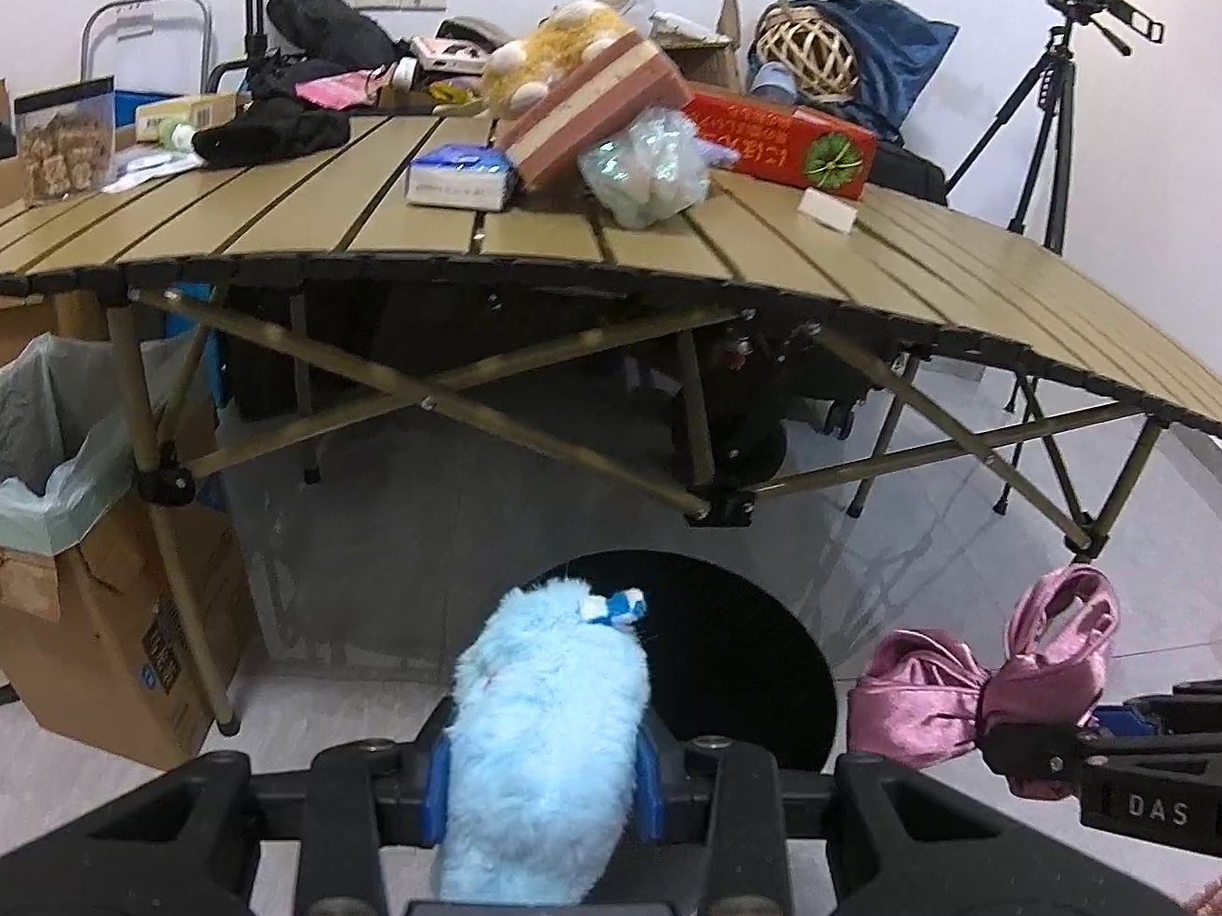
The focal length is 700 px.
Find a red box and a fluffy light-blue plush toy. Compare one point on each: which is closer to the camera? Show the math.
Red box: pixel (795, 145), depth ≈ 53.8 cm
Fluffy light-blue plush toy: pixel (553, 682), depth ≈ 12.7 cm
Depths: 12.7 < 53.8
Closer to the camera: fluffy light-blue plush toy
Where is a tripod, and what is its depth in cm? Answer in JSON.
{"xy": [1049, 78], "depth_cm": 84.6}
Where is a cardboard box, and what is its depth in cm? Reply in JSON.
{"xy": [84, 635], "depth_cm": 45.6}
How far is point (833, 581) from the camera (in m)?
0.919
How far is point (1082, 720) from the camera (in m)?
0.180
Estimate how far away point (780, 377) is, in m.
0.924
